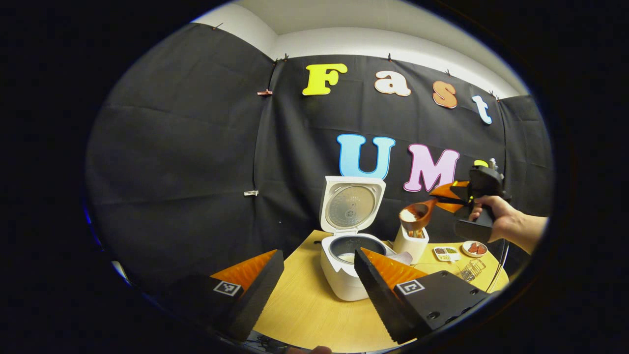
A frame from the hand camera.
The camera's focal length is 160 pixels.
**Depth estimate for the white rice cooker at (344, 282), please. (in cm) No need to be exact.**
Approx. 33 cm.

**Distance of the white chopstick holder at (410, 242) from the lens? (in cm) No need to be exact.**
Approx. 51 cm.

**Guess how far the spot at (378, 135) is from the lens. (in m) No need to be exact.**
Approx. 0.81 m.

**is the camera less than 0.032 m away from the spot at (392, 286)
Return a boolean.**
False

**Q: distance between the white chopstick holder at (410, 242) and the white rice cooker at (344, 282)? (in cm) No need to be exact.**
Approx. 36 cm.

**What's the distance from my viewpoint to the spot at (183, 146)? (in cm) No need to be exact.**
Approx. 47 cm.

